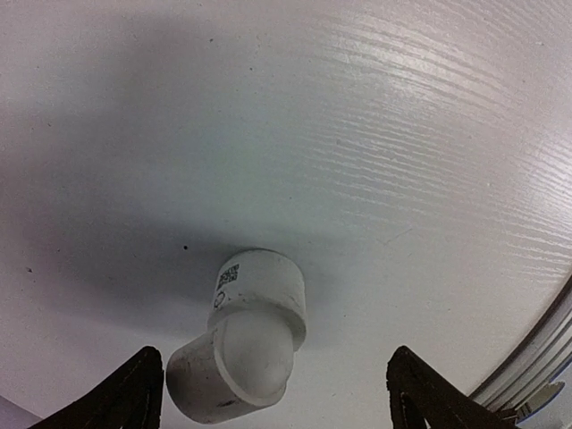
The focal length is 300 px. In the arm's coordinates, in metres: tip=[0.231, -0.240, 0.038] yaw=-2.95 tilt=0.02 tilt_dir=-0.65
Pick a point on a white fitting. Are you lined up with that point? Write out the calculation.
White fitting: pixel (246, 344)
Spot straight below the gripper: (279, 363)
Offset right in the image ~ -0.010 m
Offset up in the image ~ 0.010 m
Image right, in the arm's axes = (cos(yaw), sin(yaw)) = (cos(-2.95), sin(-2.95)) = (-0.982, -0.190)
Image up, in the arm's axes = (-sin(yaw), cos(yaw)) = (0.190, -0.982)
Move = offset right * image right + offset up * image up = -0.010 * (-0.982, -0.190) + 0.010 * (0.190, -0.982) = (0.012, -0.008) m
Target = tip + move = (0.231, -0.240) + (0.012, -0.008) = (0.243, -0.248) m
Length of the move = sqrt(0.012**2 + (-0.008)**2) = 0.014 m
Lined up (within 0.02 m)? 0.014 < 0.02, so yes
